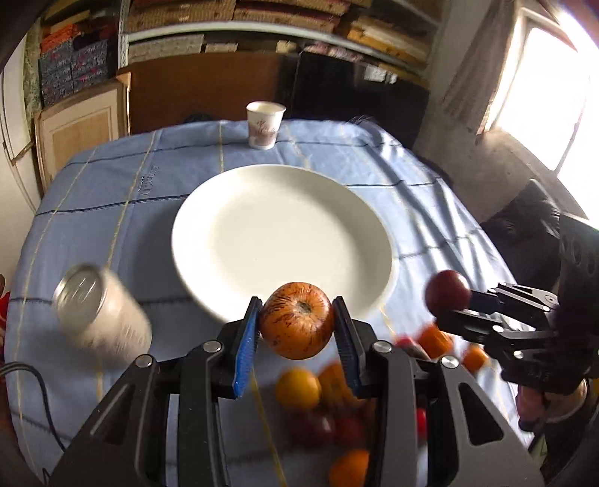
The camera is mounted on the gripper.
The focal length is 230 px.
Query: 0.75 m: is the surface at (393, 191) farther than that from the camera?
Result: nope
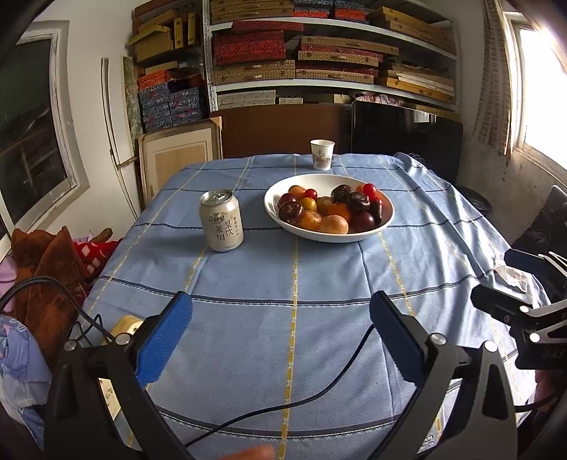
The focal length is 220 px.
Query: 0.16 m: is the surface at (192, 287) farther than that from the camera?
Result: yep
